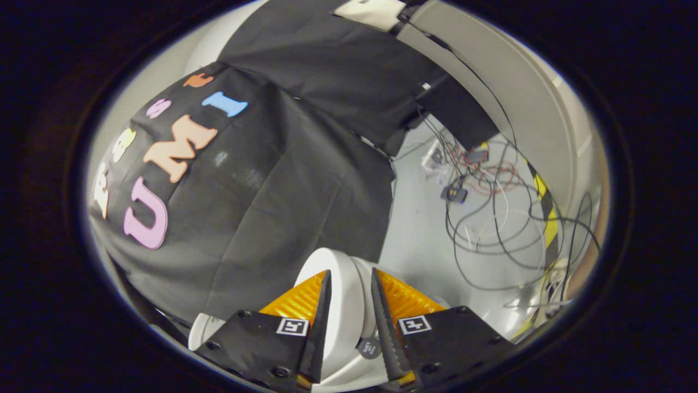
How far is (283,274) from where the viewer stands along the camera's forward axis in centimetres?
67.0

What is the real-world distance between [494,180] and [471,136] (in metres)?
0.23

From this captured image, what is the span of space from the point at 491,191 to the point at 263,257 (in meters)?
0.87

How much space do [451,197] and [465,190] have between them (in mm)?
61

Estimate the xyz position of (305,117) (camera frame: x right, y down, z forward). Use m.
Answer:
(-0.287, -0.593, 0.926)

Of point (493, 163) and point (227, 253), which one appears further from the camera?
point (227, 253)

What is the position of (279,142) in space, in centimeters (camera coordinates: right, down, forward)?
(-37.9, -35.9, 81.7)

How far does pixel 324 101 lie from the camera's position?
970 mm

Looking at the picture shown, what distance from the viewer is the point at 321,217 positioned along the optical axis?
0.84m

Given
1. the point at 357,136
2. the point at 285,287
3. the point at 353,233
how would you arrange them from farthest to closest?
the point at 357,136
the point at 353,233
the point at 285,287

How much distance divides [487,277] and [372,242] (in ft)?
2.12

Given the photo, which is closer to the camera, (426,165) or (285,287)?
(285,287)

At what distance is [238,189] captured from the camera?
649 mm

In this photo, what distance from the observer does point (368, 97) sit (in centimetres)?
93.2

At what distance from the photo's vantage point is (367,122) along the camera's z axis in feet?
3.45

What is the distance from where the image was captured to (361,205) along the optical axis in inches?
38.38

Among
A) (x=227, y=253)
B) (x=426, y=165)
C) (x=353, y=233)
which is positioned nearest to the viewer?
(x=227, y=253)

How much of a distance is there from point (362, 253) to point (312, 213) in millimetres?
351

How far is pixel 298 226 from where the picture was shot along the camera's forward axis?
0.77 meters

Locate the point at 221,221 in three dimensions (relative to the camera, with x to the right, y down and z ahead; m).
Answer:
(-0.534, 0.082, 0.578)

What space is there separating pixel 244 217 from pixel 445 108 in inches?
35.48

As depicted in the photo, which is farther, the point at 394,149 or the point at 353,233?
the point at 394,149

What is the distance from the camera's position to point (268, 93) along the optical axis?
823 mm
